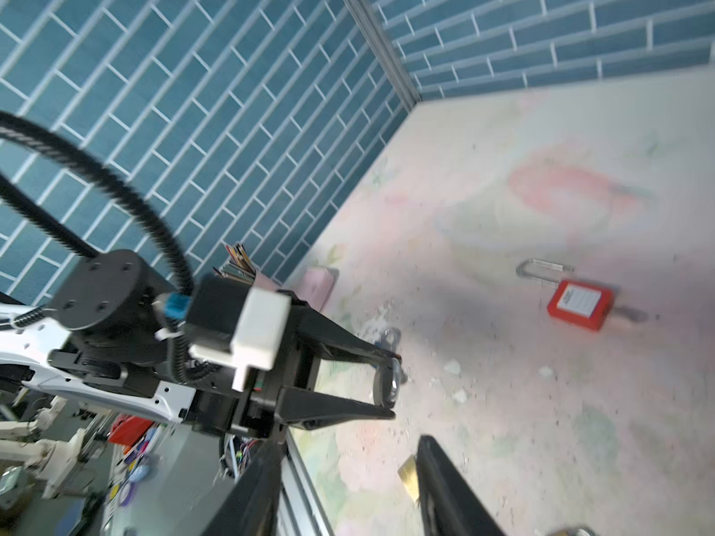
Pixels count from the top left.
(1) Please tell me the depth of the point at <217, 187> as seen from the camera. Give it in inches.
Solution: The camera is 26.6 inches from the point at <217, 187>.
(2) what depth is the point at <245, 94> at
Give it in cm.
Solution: That's 65.0 centimeters.
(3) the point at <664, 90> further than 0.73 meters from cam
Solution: no
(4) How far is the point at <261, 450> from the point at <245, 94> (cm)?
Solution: About 72.2 centimeters apart.
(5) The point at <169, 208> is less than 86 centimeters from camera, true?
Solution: yes
